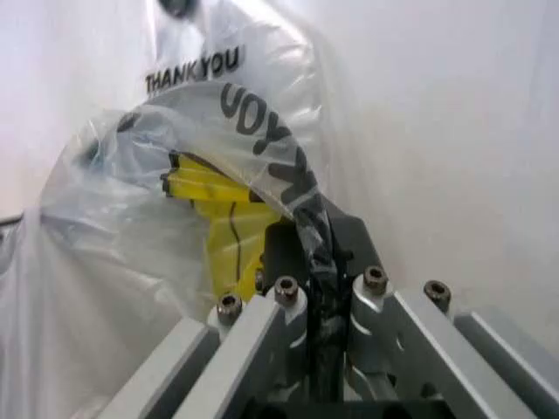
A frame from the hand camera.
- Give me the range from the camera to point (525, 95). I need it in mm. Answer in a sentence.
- By my estimate, point (525, 95) is 299 mm from the camera.
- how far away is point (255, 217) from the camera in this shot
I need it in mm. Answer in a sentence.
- The camera is separated from point (255, 217) by 137 mm.
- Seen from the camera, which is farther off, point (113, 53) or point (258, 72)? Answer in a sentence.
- Measured from the camera, the farther of point (113, 53) and point (258, 72) is point (113, 53).
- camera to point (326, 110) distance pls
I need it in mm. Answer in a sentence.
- The z-distance from the camera to point (326, 110) is 358 mm.
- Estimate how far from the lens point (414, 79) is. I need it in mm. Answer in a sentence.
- From the viewpoint of this photo, point (414, 79) is 327 mm away.
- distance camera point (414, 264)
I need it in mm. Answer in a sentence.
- The camera's distance to point (414, 264) comes out to 412 mm.
